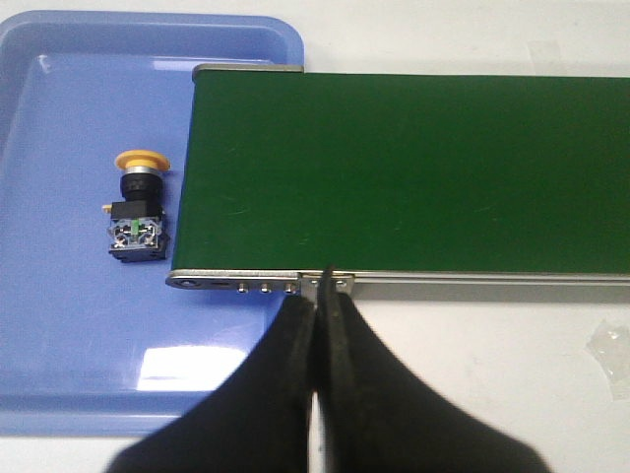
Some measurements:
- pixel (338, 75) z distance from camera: 13.7 inches
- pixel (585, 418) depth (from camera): 12.9 inches
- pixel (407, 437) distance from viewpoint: 2.5 inches
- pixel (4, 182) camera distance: 14.8 inches
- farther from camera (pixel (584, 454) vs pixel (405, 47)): Pixel (405, 47)
